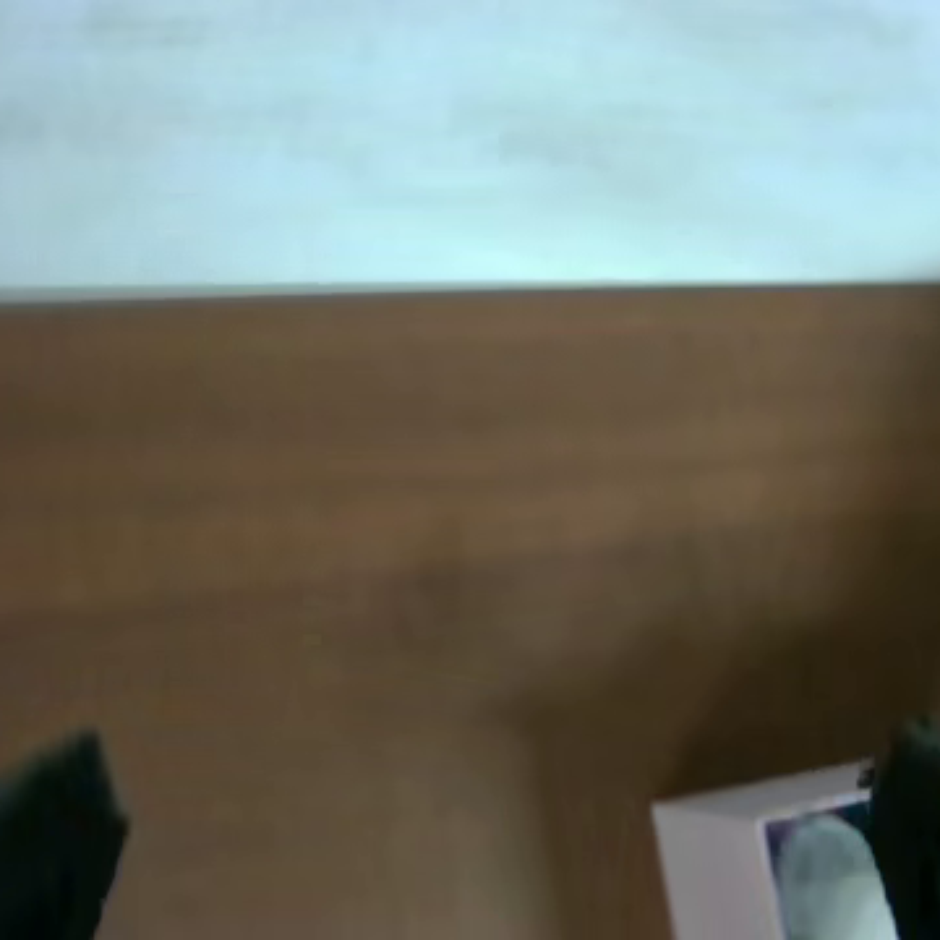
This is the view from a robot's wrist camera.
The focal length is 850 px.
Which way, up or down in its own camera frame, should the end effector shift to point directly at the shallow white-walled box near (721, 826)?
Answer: down
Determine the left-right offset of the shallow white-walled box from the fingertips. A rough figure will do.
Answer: 9 cm to the right
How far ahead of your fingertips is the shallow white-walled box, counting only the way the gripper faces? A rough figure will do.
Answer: approx. 17 cm
